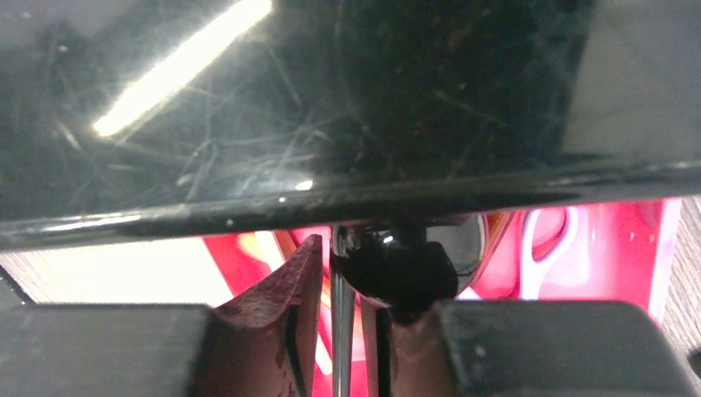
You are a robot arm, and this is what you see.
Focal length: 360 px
Would you say the point at <152, 379> sits under 1 cm away from the camera? Answer: Nope
Please identify which of the point at <262, 238> and the point at <266, 305> is nearest the camera. Answer: The point at <266, 305>
Guess how far the point at <635, 257> is from the lens. Report lengths in centimeters. Answer: About 13.9 cm
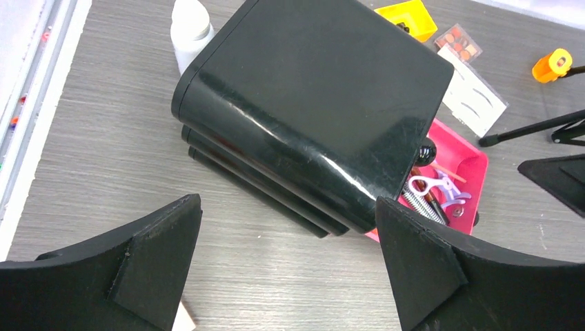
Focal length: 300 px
Would you say the point at <46, 187> sits under 20 cm away from the camera? Answer: Nope
Please identify which of the point at <402, 85> and the point at <45, 178> is nearest the camera. Answer: The point at <402, 85>
Guess how far the point at <237, 169> is from the lens. Report lengths in centimeters. Answer: About 29.8 cm
